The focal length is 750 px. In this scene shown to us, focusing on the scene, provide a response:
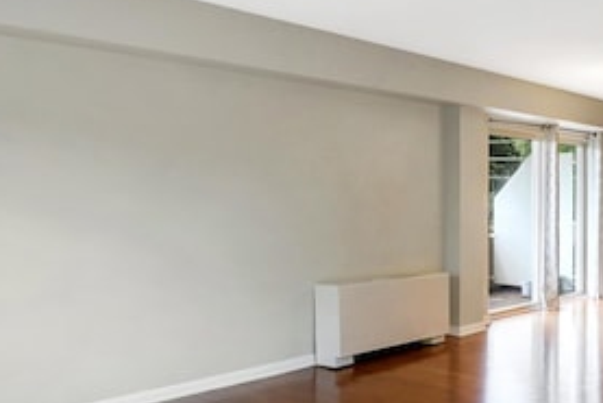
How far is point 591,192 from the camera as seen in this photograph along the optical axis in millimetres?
8777

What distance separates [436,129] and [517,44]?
1.51m

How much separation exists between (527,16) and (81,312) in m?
3.21

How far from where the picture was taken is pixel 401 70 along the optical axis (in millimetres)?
5781

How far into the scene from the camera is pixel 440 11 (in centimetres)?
453

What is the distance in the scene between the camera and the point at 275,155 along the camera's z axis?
5.52 meters

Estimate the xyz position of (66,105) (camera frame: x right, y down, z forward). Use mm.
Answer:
(-1286, -544, 4519)

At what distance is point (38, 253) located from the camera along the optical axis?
444 cm

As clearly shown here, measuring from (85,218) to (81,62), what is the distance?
90cm

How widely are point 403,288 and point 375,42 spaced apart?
2013 mm

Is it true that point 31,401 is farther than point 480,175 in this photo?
No

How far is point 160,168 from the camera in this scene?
4.91 metres

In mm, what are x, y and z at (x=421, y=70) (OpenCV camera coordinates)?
(974, -1058, 5940)

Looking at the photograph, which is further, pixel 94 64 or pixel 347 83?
pixel 347 83

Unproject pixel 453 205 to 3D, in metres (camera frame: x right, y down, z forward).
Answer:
(1.41, 0.04, 6.72)

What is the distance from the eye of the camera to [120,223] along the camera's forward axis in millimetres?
4751

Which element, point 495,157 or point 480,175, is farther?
point 495,157

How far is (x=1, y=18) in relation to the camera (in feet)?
12.9

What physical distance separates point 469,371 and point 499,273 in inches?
159

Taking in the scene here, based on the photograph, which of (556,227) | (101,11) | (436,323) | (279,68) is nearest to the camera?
(101,11)

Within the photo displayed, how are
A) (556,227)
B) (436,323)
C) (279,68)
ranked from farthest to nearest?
(556,227)
(436,323)
(279,68)

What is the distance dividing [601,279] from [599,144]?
167cm

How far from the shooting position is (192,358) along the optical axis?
511 cm
